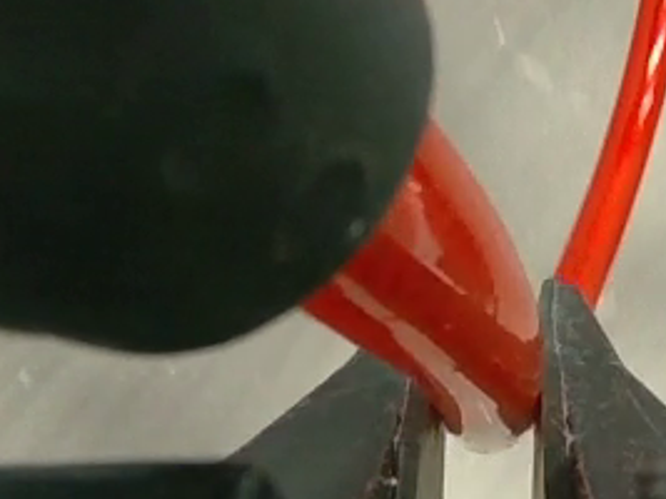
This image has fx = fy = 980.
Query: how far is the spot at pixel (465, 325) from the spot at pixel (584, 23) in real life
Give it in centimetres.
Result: Straight line: 39.7 cm.
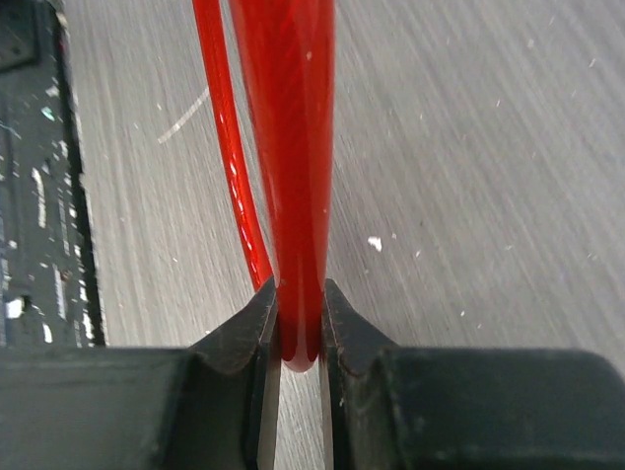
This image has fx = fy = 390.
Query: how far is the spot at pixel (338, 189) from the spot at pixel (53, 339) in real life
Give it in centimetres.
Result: Straight line: 22.0 cm.
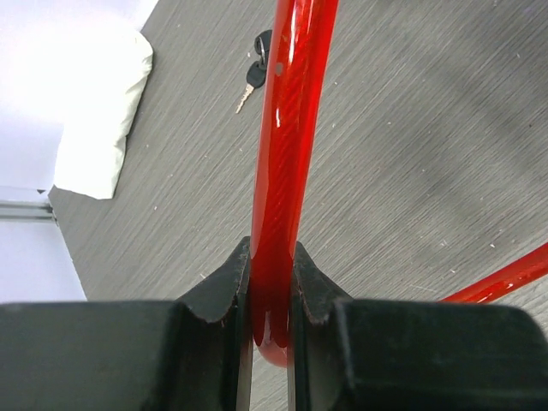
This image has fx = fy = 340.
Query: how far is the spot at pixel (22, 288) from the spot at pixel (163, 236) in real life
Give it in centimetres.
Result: Straight line: 30.6 cm.
